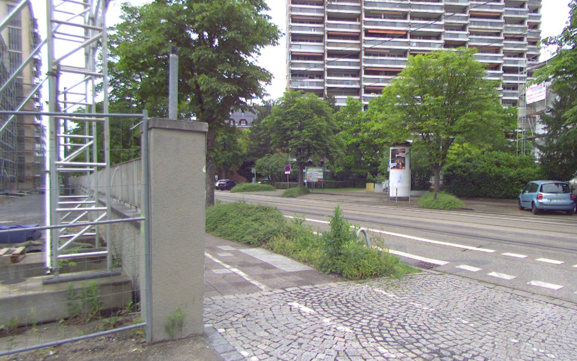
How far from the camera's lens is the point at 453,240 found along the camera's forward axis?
384 inches

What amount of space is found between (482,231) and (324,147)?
97.0 feet

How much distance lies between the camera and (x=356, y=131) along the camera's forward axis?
49.7 m

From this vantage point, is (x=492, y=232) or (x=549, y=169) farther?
(x=549, y=169)

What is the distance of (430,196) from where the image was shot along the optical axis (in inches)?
904

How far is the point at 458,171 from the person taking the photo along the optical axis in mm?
28732

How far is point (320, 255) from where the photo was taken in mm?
7137

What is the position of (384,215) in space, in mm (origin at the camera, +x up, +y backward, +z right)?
(-1405, -15964, 4068)

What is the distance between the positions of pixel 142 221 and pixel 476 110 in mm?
26207

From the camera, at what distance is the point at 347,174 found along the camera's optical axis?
187 feet

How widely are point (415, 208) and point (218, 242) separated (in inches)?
510

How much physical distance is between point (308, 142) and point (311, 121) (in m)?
2.10

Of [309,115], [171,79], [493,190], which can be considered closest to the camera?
[171,79]

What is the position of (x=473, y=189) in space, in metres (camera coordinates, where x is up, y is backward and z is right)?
(-0.62, -27.66, 13.82)

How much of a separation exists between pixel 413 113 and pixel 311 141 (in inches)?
521

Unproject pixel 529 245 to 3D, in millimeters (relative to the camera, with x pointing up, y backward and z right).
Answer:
(-1499, -8894, 5862)

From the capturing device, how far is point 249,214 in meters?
11.1

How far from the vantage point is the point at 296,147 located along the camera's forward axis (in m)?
43.7

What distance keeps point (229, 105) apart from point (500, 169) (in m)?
20.0

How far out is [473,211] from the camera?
59.2ft

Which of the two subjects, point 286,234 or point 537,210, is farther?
point 537,210

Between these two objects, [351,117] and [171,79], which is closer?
[171,79]

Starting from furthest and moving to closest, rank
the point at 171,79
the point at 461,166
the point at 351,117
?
the point at 351,117 → the point at 461,166 → the point at 171,79
